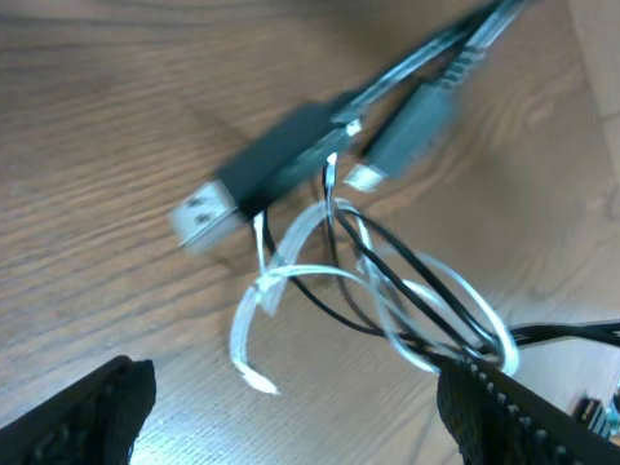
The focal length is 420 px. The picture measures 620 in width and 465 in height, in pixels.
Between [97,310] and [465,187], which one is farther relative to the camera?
[465,187]

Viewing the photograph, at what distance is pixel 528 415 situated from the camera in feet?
0.226

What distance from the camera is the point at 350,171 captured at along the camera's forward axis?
1.221 ft

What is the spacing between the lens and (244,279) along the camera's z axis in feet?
0.982

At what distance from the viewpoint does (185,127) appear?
0.929 ft

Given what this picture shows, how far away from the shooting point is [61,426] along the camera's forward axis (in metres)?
0.065

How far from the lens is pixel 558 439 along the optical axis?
0.202 feet

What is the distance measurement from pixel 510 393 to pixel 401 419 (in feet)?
1.105

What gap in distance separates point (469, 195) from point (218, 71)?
12.36 inches

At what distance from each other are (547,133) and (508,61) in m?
0.127

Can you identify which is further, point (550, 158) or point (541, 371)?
point (550, 158)

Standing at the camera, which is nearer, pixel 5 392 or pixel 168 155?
pixel 5 392

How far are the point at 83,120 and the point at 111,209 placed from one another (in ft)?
0.181

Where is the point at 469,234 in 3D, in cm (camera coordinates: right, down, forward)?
(17.8, 0.2, 47.4)

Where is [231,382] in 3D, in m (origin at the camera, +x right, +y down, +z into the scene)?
(-0.054, 0.103, 0.285)

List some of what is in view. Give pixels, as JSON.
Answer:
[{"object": "short white cable", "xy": [310, 273]}]

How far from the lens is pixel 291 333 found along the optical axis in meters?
0.318

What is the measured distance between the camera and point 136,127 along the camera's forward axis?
0.864 ft
